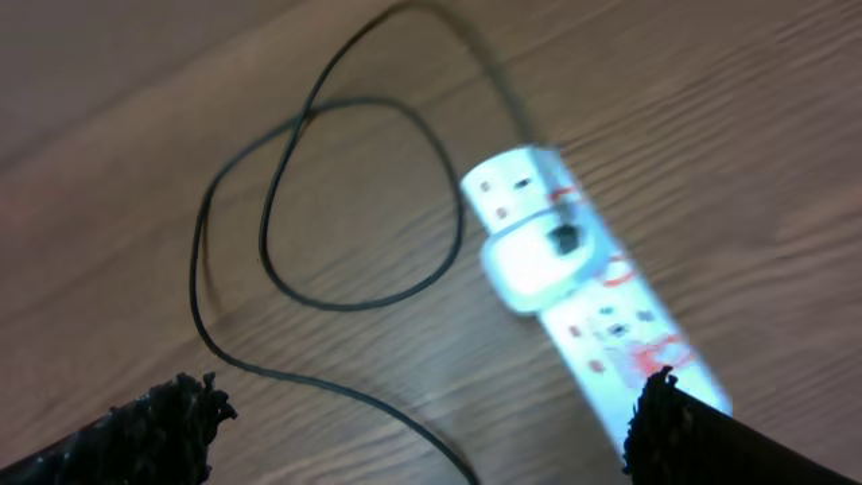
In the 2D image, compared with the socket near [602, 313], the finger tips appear lower.
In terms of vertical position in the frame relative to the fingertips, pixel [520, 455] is further down.
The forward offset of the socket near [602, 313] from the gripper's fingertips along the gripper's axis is 0.14 m.
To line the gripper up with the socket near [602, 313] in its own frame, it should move 0.10 m to the right and 0.07 m down.
